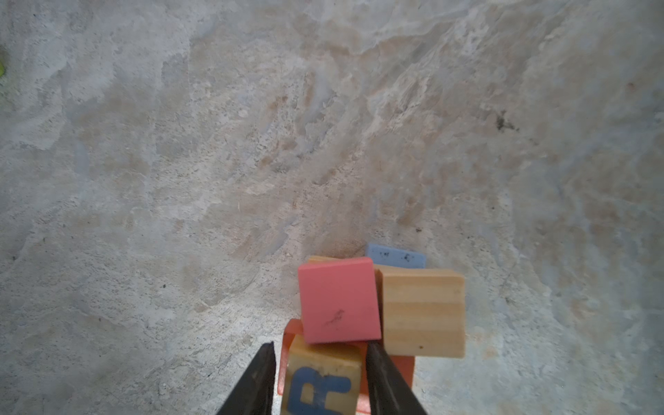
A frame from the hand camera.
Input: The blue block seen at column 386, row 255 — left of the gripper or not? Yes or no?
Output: No
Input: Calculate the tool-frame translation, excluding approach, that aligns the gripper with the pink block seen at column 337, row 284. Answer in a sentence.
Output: Aligning the claw with the pink block seen at column 337, row 284 in the gripper's frame takes 0.8 centimeters right and 2.6 centimeters up.
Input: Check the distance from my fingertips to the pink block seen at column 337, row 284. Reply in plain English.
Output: About 2.9 centimeters from the pink block seen at column 337, row 284.
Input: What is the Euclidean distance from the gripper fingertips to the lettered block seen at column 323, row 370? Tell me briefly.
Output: 0.7 centimeters away.
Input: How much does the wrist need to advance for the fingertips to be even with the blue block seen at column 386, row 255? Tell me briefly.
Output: Still 3.7 centimeters.
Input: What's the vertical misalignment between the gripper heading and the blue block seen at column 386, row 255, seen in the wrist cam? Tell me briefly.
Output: Should be 2.0 centimeters up.
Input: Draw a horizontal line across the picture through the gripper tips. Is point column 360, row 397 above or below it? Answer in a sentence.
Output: Point column 360, row 397 appears below the gripper tips in the picture.
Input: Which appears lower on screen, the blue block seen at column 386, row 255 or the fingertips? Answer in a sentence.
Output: In the image, the fingertips appear lower than the blue block seen at column 386, row 255.
